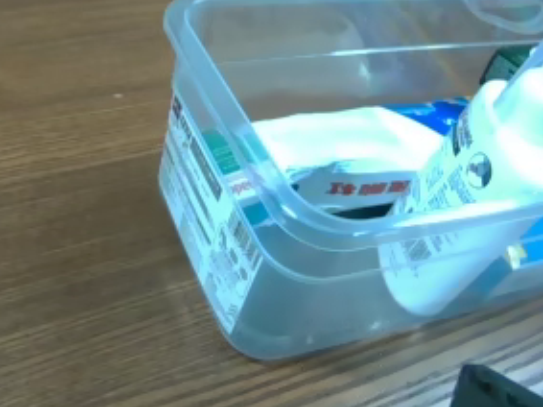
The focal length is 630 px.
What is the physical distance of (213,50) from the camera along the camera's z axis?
0.906 ft

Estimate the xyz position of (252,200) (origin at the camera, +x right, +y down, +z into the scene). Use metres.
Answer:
(-0.007, -0.001, 0.207)

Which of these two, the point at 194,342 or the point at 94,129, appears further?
the point at 94,129

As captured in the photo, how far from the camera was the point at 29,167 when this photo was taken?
0.294 meters

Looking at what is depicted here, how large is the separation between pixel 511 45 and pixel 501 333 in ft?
0.534

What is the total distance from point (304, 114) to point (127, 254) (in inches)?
4.79

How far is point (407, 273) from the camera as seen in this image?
0.783ft

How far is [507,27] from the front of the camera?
1.186ft

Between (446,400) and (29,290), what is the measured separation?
179 millimetres

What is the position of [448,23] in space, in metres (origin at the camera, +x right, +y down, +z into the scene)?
(0.088, -0.092, 0.336)

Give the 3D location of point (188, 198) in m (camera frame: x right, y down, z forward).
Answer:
(-0.036, -0.002, 0.264)

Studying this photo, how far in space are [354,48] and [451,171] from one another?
8.9 cm

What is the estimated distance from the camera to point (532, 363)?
1.009 feet

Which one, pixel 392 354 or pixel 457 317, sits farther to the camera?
pixel 457 317

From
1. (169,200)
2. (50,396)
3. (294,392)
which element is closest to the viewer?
(50,396)

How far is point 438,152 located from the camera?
28.3 centimetres

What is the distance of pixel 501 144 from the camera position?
0.798ft

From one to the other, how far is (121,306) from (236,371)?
54 mm

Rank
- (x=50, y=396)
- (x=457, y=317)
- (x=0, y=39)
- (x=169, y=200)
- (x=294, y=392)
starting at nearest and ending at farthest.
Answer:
(x=50, y=396), (x=294, y=392), (x=169, y=200), (x=457, y=317), (x=0, y=39)

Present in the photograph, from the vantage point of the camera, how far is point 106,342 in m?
0.246

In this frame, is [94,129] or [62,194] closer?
[62,194]

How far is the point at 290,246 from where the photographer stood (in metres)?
0.201

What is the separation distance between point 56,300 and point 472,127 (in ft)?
0.590
